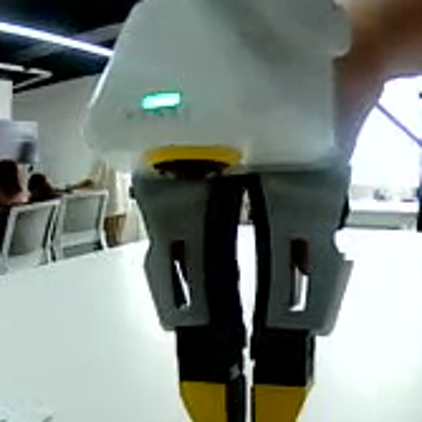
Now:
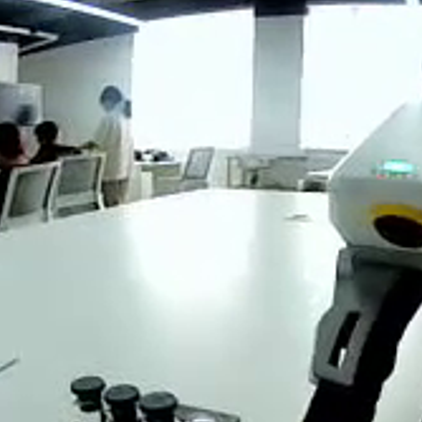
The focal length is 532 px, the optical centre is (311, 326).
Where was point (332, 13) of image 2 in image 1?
hidden
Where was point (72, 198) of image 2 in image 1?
[75, 237]
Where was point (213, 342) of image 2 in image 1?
hidden
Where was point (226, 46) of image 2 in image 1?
hidden
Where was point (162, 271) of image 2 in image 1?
hidden
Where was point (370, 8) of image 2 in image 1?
hidden
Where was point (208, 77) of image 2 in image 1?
hidden
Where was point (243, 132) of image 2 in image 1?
hidden
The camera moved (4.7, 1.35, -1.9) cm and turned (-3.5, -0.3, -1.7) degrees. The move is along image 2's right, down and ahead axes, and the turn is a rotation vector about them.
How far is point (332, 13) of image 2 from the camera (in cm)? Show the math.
Same point in image 1: hidden, so can't triangulate
Depth by eye ≈ 508.1 cm
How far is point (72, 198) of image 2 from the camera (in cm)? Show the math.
Same point in image 1: (75, 237)
Lens distortion: too large to triangulate
Depth by eye ≈ 321.0 cm
